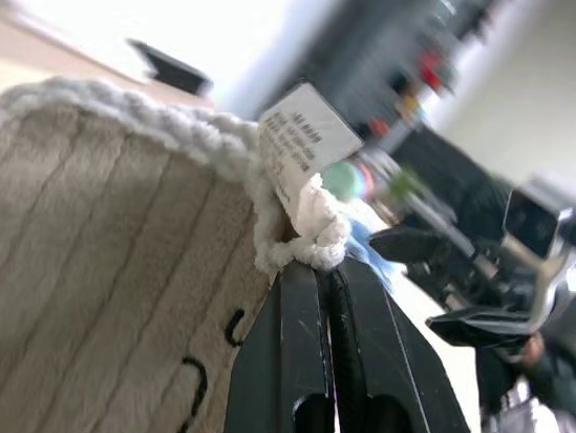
Check the photo: how much farther is the printed motif at (199, 420) than the point at (352, 334)?
a) 1.3 inches b) 2.5 inches c) 4.7 inches
-> a
ok so the point at (421, 262) and the small white tag at (301, 138), which one is further away from the camera in this shot
a) the small white tag at (301, 138) b) the point at (421, 262)
-> b
The point at (15, 180) is how far from the camera?
a) 12.7 inches b) 2.6 inches c) 4.4 inches d) 7.5 inches
-> c
Taking depth into account, what's the distance between the printed motif at (199, 420) and the small white tag at (301, 138)?
a) 1.6 inches b) 2.9 inches
-> b
Next: depth of the point at (544, 191) minus depth of the point at (228, 253).
a) 5.6 inches b) 10.7 inches
-> a
From the camera, how far is the point at (299, 189)?
a) 6.6 inches b) 3.6 inches
-> b
How far into the scene is the point at (286, 129), counting from the camera?
a) 1.4 inches b) 3.8 inches c) 2.7 inches d) 1.9 inches
-> b
